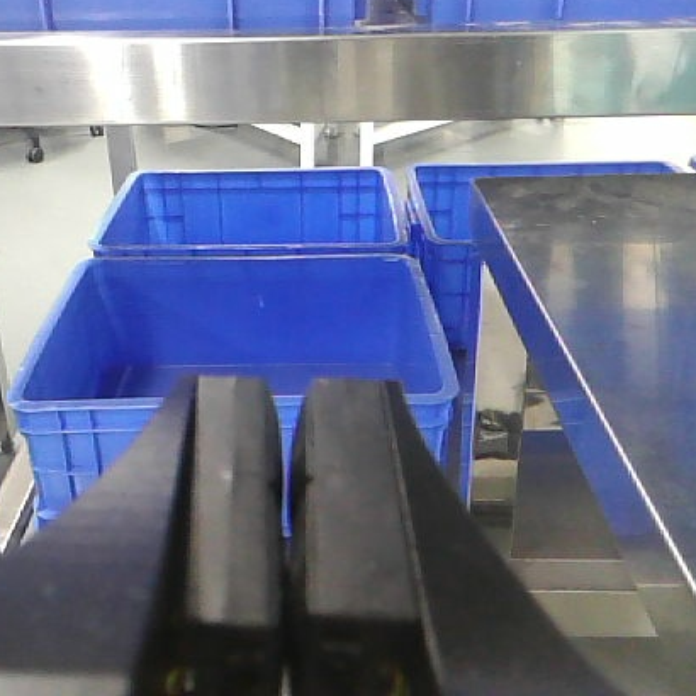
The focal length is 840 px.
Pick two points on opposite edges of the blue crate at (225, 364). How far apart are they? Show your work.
Real size ≈ 41.7 cm
Opposite edges: (8, 399), (439, 330)
Size in the image = √((439 − 8)² + (399 − 330)²) = 436 px
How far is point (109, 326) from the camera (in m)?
1.07
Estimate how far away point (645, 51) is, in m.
0.54
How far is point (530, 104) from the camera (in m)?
0.56
